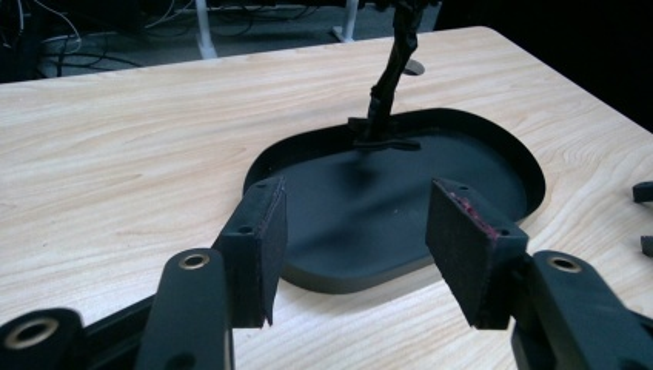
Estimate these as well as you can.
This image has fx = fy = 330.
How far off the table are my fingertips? 156 millimetres
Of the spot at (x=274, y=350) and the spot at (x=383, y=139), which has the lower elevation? The spot at (x=274, y=350)
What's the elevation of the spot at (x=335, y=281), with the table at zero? 23 millimetres
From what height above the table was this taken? 244 millimetres
